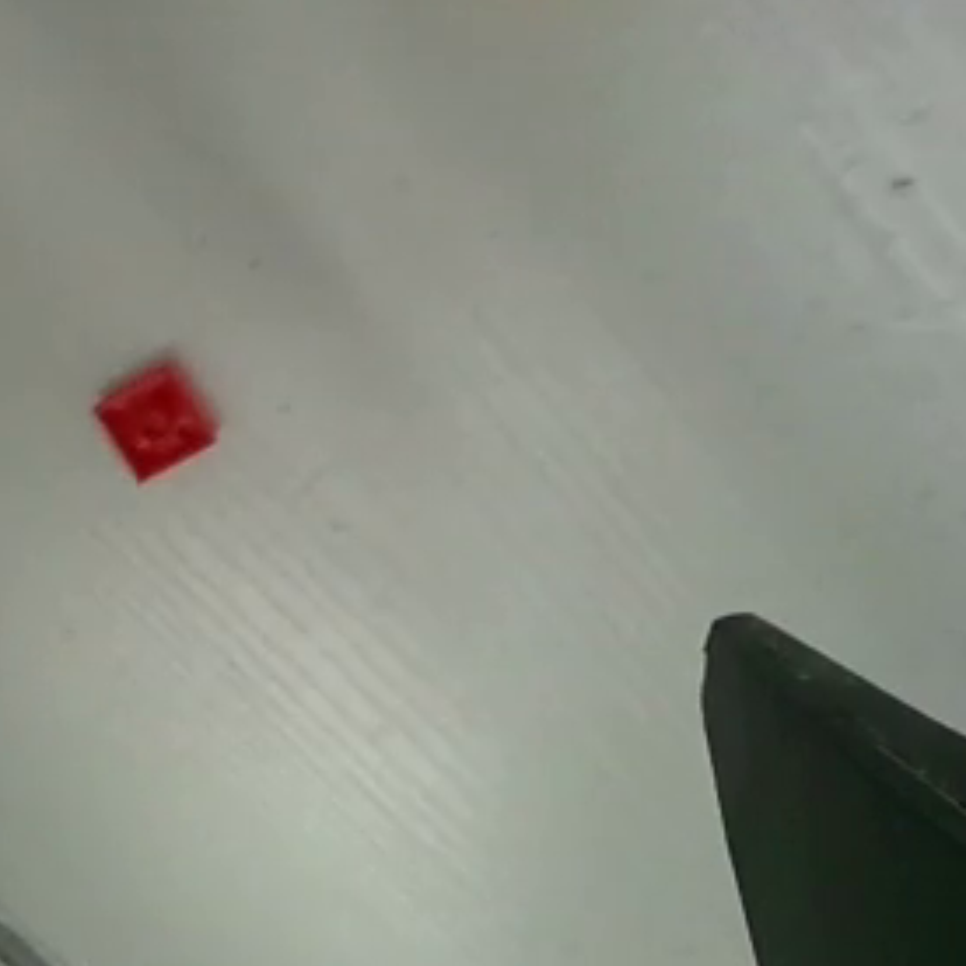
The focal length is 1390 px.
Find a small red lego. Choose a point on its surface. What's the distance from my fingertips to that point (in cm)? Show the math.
Where the fingertips would meet: at (318, 654), depth ≈ 14.9 cm
Small red lego: at (155, 414), depth ≈ 24.0 cm
Ahead = object depth − fingertip depth = 24.0 − 14.9 = 9.1 cm
Right of the fingertips ≈ -3.1 cm
Down from the fingertips ≈ -3.0 cm
Straight-line distance = √(ahead² + right² + down²) = √(9.1² + (-3.1)² + (-3.0)²) = 10.1 cm
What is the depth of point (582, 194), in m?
0.227
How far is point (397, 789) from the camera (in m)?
0.263
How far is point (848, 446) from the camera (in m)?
0.239
